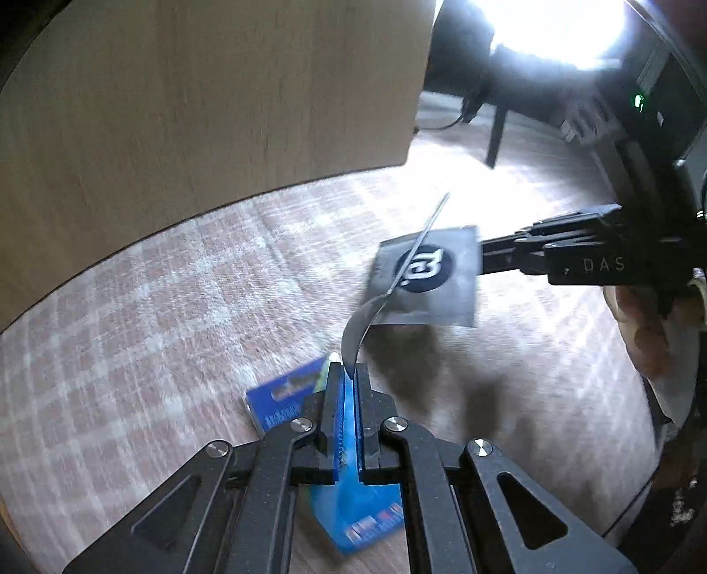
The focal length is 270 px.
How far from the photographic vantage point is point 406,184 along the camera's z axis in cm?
23.3

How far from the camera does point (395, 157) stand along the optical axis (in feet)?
0.832

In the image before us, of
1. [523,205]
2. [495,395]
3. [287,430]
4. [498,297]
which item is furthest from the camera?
[523,205]

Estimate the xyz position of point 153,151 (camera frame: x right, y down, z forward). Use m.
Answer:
(-0.196, -0.146, 0.187)

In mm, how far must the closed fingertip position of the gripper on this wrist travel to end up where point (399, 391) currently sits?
37

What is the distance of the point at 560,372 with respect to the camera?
177 mm

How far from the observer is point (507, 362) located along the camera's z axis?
170 millimetres

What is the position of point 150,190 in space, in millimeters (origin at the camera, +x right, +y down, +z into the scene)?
(-172, -94, 175)

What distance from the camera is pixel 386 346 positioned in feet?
0.520

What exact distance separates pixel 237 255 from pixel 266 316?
4.7cm

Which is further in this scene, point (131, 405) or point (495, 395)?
point (495, 395)

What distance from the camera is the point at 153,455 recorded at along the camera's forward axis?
0.100m

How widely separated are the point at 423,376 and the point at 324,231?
11.8 cm

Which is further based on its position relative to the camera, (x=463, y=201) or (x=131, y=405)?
(x=463, y=201)

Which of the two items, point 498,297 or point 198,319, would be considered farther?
point 498,297

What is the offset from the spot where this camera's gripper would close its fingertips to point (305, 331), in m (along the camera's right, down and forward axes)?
(-0.025, -0.016, 0.021)

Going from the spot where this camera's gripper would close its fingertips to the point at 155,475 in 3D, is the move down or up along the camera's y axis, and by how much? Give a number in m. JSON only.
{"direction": "down", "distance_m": 0.061}

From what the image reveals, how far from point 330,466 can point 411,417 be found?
90 mm

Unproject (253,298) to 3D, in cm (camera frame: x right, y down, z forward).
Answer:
(-5.7, 0.0, 15.4)

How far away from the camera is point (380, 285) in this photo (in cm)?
16.7

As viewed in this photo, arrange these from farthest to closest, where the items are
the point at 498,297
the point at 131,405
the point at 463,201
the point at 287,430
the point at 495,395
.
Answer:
1. the point at 463,201
2. the point at 498,297
3. the point at 495,395
4. the point at 131,405
5. the point at 287,430

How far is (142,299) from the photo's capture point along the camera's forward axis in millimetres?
136

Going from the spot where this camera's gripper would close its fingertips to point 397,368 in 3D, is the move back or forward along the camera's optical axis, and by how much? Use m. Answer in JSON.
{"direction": "forward", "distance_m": 0.023}

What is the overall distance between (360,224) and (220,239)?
0.332ft

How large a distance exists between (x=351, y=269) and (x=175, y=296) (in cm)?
11.5

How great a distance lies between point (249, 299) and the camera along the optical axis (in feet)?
0.503

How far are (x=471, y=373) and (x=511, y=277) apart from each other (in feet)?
0.340
